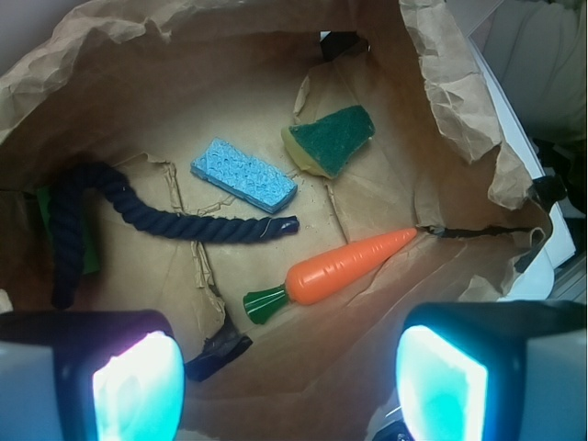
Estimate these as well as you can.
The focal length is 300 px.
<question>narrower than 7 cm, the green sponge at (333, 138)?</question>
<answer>Yes</answer>
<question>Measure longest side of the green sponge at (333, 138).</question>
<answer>Estimated 5.8 cm.</answer>
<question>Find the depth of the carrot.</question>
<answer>It's roughly 20.4 cm from the lens.</answer>
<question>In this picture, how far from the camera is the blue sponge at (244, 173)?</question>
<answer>The camera is 20.6 cm from the blue sponge at (244, 173).</answer>
